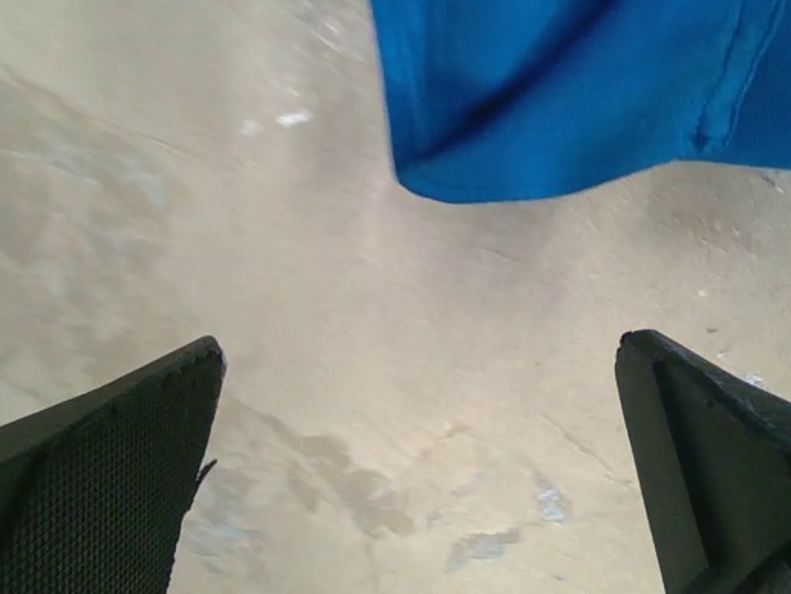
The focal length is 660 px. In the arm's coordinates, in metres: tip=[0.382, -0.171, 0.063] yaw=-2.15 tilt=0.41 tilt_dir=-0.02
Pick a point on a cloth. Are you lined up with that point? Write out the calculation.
Cloth: pixel (776, 13)
Spot straight below the gripper: (473, 247)
Error right in the picture ≈ 0.066 m
Error up in the picture ≈ 0.068 m
Picture right, in the arm's axes = (cos(yaw), sin(yaw)) = (cos(-2.15), sin(-2.15)) = (-0.547, -0.837)
Picture up, in the arm's axes = (-sin(yaw), cos(yaw)) = (0.837, -0.547)
Move = error right × picture right + error up × picture up = 0.066 × (-0.547, -0.837) + 0.068 × (0.837, -0.547) = (0.021, -0.092) m
Goal = tip + move = (0.382, -0.171) + (0.021, -0.092) = (0.403, -0.263) m
Length of the move = √(0.021² + (-0.092)²) = 0.094 m
Lined up (within 0.02 m)? 0.094 ≥ 0.02, so no
